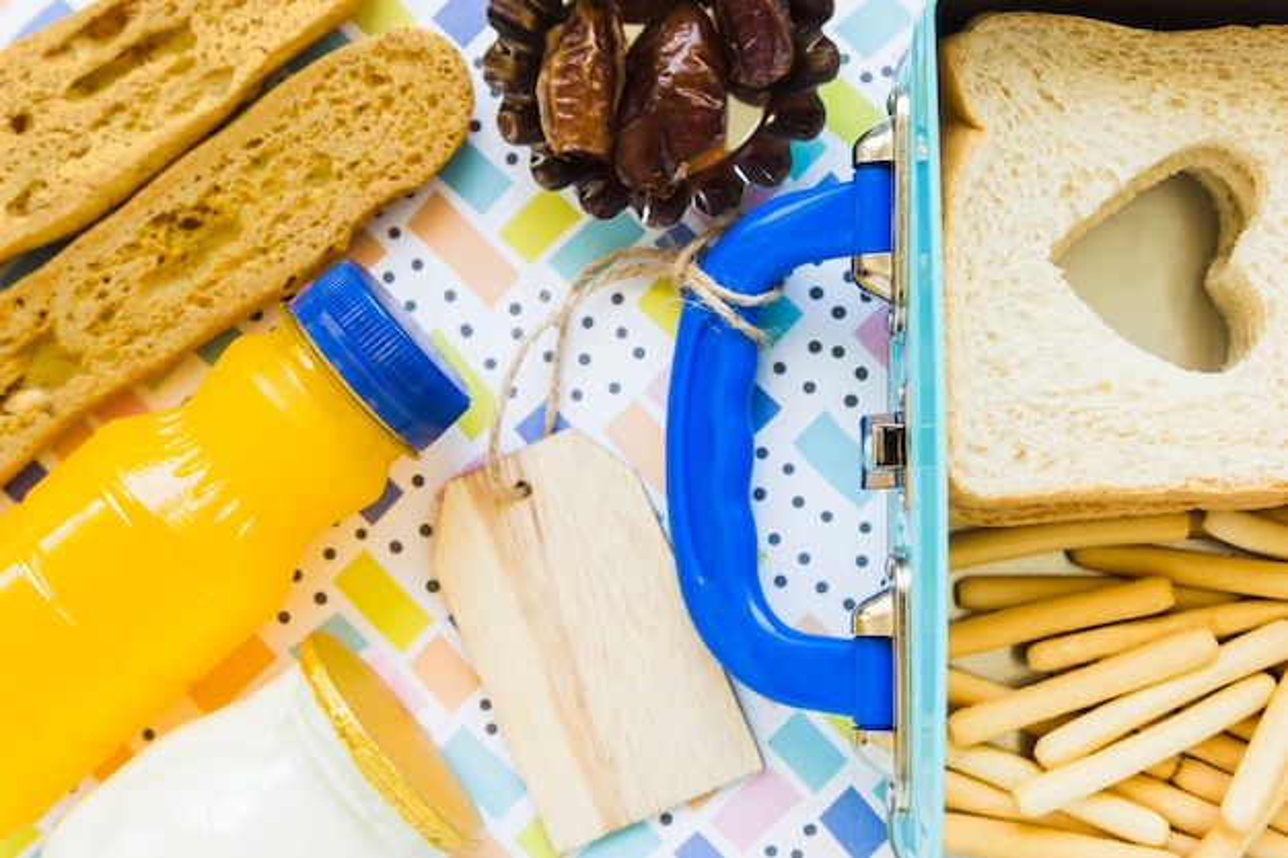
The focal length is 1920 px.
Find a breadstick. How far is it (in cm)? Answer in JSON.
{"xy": [1085, 686], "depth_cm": 38.0}
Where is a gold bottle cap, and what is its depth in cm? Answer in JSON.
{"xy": [389, 745], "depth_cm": 36.2}
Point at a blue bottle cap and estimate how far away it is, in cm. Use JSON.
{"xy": [381, 352], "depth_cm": 35.7}
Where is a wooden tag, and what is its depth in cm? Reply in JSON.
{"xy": [585, 640], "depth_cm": 39.8}
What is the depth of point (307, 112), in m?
0.391
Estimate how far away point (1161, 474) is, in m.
0.368
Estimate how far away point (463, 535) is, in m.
0.398
